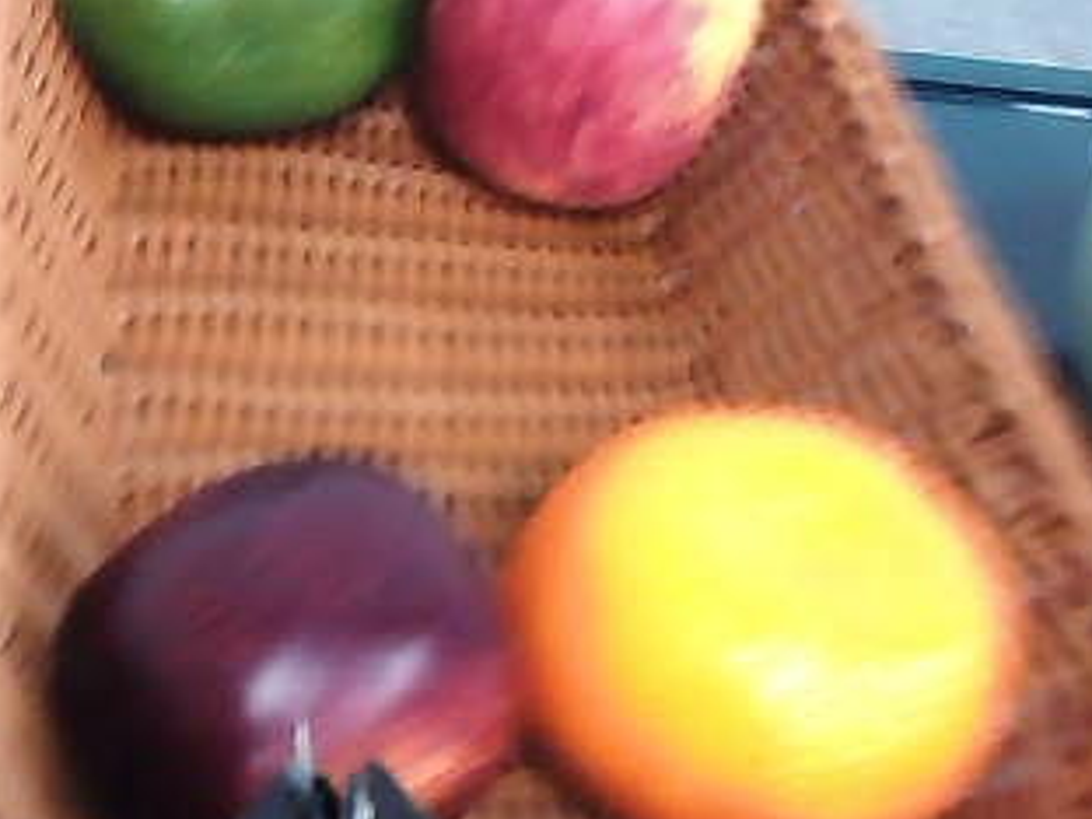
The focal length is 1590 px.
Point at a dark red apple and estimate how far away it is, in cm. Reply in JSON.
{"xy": [306, 593], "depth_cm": 21.8}
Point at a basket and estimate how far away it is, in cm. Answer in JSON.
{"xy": [155, 313], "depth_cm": 32.4}
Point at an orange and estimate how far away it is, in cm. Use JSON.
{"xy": [771, 628], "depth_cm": 23.3}
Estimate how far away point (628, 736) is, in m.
0.24
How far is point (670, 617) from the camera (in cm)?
23.5
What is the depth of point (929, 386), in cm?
30.1
